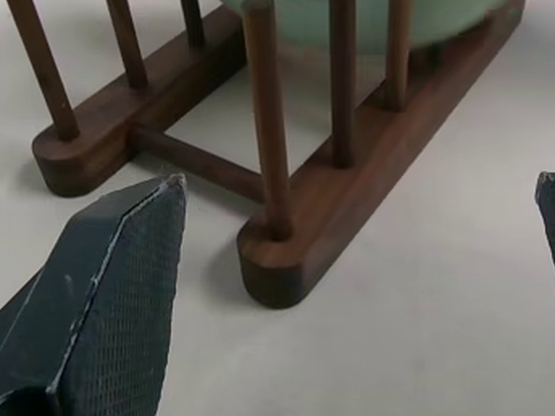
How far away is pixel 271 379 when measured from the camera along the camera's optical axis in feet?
0.550

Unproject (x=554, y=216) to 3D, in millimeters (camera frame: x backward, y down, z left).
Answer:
(-100, 1, -44)

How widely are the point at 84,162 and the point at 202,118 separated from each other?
0.052 meters

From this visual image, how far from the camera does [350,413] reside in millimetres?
160

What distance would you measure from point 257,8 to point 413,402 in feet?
0.333

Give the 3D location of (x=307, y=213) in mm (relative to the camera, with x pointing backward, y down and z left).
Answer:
(-183, 1, -9)

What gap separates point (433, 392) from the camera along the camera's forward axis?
0.531 ft

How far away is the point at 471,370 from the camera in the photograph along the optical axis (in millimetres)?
165

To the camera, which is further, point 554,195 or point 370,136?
point 370,136

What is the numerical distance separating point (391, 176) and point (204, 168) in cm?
6.2

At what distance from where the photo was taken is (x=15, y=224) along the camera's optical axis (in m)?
0.214

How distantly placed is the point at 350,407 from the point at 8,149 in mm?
161

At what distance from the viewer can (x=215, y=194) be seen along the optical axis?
0.217m

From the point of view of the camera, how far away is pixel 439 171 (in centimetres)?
21.9

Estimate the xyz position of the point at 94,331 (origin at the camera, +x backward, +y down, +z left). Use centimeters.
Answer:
(-6.8, 1.3, 1.9)

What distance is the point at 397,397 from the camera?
0.161 metres

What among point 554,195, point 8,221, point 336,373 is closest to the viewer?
point 554,195

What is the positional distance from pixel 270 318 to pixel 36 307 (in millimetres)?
117

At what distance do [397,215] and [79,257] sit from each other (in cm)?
14.6

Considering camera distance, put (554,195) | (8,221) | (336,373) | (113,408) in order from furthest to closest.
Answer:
(8,221) > (336,373) > (554,195) > (113,408)

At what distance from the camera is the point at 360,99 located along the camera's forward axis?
24.1cm

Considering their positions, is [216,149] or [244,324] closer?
[244,324]

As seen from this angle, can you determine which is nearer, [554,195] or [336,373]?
[554,195]
